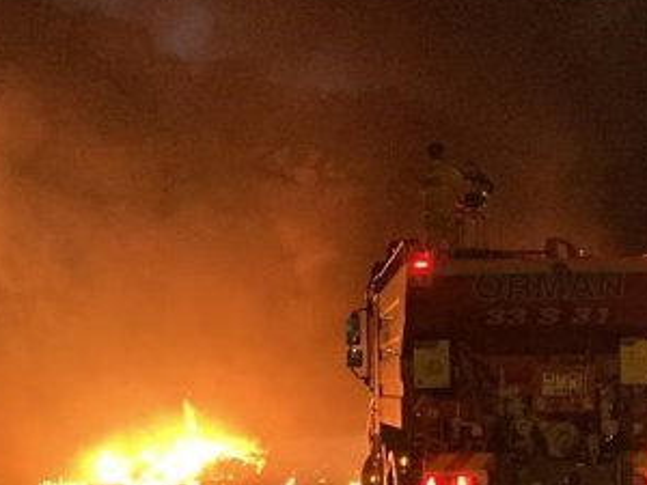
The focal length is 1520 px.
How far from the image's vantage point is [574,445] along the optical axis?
11.2m

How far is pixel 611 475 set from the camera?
11.1 metres

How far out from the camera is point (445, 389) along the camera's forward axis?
11397 millimetres

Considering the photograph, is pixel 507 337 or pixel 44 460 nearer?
pixel 507 337

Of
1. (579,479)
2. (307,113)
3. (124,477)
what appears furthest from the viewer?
(307,113)

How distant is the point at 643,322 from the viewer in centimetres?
1142

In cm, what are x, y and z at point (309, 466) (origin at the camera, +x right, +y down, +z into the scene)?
(-21, 344, 2332)

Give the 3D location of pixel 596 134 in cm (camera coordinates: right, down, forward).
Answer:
(402, -159, 2219)

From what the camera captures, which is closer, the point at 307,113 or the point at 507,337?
the point at 507,337

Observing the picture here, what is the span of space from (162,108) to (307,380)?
5513mm

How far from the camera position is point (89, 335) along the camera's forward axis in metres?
24.2

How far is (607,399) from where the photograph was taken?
11.3 metres

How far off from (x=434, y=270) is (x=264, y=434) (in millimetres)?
13448

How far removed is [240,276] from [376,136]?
3279mm

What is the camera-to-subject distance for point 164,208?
25.4 metres

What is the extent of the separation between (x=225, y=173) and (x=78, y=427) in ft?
16.7

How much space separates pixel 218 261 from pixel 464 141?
4.54 meters

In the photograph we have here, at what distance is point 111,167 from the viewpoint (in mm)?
25310

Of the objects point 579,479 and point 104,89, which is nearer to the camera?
point 579,479

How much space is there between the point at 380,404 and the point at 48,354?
464 inches

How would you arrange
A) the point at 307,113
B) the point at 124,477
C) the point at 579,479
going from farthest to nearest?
the point at 307,113
the point at 124,477
the point at 579,479

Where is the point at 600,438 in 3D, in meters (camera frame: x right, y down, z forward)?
(2.06, 1.46, 11.23)

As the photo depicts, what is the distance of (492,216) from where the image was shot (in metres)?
23.5
